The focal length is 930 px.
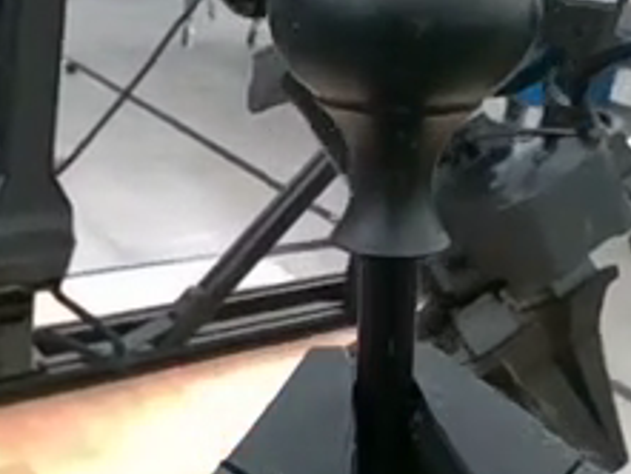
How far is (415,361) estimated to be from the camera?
9.8 centimetres

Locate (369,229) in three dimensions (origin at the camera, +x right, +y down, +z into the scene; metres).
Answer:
(0.005, -0.001, 0.090)

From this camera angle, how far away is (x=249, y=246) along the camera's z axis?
78.3cm

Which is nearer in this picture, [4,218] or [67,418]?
[4,218]

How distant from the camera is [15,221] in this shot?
2.064 ft

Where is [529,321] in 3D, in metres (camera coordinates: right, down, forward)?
(0.080, 0.031, 0.351)

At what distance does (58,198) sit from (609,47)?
43.2 cm

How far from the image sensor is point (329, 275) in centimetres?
94.4

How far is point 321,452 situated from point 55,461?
59.7 cm

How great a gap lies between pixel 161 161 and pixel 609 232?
3.565 m

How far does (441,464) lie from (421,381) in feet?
0.052

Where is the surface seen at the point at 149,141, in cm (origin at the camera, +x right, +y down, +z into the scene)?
(-72.6, -41.9, 401.1)

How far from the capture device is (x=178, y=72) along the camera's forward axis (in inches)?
198.49

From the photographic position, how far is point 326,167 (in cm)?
78.8

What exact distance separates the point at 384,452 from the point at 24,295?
62.4cm

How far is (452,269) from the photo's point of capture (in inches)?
13.52

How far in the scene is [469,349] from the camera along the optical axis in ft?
1.141

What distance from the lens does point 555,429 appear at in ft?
1.211

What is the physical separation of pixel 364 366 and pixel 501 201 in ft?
0.756
